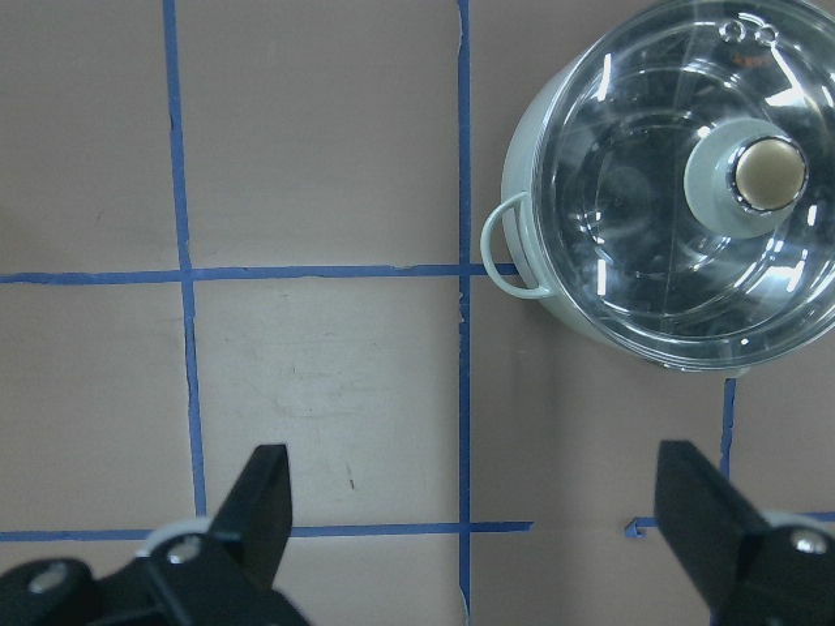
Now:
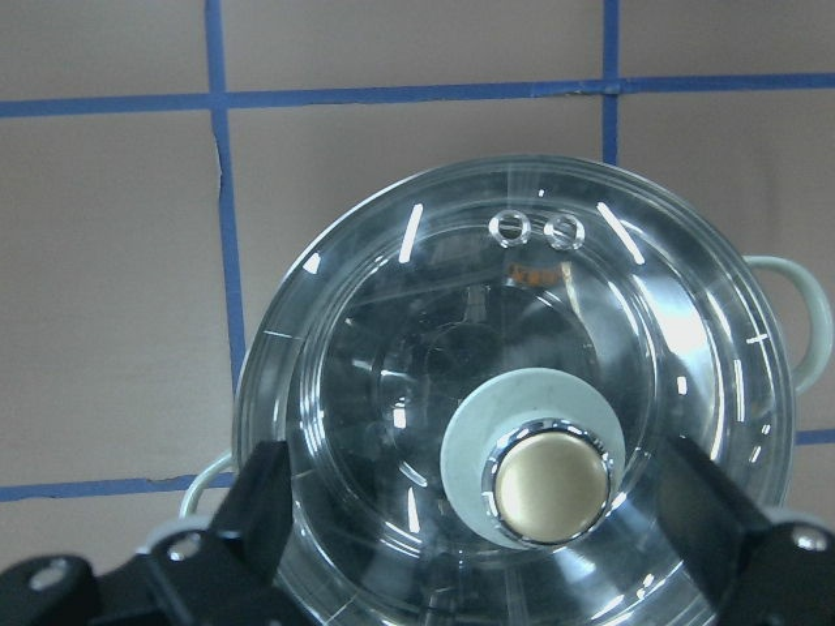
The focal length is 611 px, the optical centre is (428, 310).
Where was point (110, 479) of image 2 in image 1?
[363, 264]
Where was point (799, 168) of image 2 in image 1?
out of view
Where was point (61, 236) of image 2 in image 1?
[342, 77]
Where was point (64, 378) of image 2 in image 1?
[336, 186]
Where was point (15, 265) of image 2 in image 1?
[306, 98]
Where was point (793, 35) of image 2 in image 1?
out of view
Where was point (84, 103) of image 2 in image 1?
out of view
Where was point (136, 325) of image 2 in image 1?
[391, 147]
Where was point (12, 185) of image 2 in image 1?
[308, 37]
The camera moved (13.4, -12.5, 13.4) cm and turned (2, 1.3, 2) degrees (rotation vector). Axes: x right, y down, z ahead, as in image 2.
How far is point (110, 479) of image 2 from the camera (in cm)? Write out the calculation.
Match in image 1: (363, 264)
Lens distortion: small
Corrected for the turn = (363, 264) rotated by (-2, -1.3, -2) degrees = (348, 288)
Disparity in x = 348 - 110 = 238 px
Pixels from centre = 348 - 428 = -80 px
Depth = (focal length × move right - pixels from centre × move ahead) / disparity = (611 × 13.4 - (-80) × 13.4) / 238 = (8187.4 - (-1072)) / 238 = 9259.4 / 238 = 38.9 cm
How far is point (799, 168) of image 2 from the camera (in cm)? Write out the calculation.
Match in image 1: out of view, so can't triangulate
Estimated depth ≈ 38.8 cm
